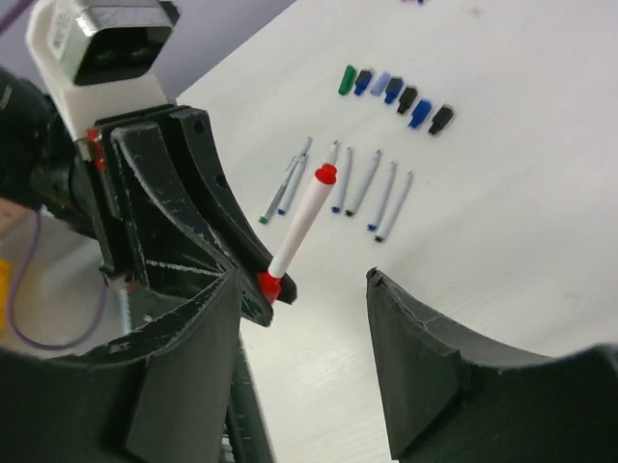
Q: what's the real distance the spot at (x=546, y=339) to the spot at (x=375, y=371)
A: 146 mm
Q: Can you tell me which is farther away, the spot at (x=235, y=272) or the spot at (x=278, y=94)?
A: the spot at (x=278, y=94)
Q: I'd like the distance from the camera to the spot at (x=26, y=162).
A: 223 mm
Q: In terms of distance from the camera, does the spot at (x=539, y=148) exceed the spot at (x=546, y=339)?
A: yes
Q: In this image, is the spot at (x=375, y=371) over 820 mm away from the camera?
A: no
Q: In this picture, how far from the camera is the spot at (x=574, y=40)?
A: 381 mm
